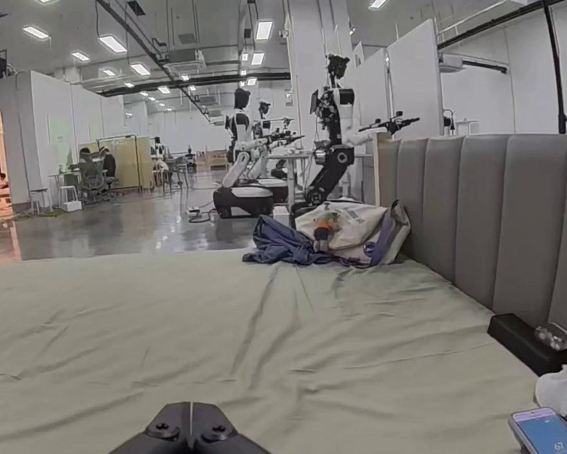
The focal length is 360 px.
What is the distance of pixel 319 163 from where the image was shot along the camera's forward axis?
2969 mm

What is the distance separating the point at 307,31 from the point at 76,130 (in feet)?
16.888

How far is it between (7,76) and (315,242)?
806.6 cm

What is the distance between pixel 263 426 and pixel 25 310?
2.151 feet

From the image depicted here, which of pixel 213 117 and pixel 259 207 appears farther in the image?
pixel 213 117

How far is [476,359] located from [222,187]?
411.6cm

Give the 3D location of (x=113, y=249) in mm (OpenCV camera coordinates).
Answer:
(-1687, 208, 3345)

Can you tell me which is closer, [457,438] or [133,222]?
[457,438]

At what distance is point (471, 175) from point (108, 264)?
3.465ft

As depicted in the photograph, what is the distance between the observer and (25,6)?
5.160 m

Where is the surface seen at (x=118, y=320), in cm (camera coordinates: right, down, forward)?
(-33.2, 19.2, 66.9)

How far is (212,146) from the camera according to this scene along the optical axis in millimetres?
7480

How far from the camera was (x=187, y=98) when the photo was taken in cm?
731.7

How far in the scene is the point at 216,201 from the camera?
4.409 metres

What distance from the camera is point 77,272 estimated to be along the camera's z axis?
3.188ft

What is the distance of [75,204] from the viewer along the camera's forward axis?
5960 millimetres

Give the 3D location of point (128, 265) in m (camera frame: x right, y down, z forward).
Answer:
(-0.478, 0.118, 1.048)

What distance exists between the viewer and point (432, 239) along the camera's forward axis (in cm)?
94.6

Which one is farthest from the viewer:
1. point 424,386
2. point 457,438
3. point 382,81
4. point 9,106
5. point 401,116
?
point 9,106

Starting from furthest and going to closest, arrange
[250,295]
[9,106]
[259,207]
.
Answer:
[9,106] > [259,207] > [250,295]

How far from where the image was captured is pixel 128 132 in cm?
717.7

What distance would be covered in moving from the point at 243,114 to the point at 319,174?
180.6 centimetres

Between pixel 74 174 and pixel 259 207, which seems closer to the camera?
pixel 259 207
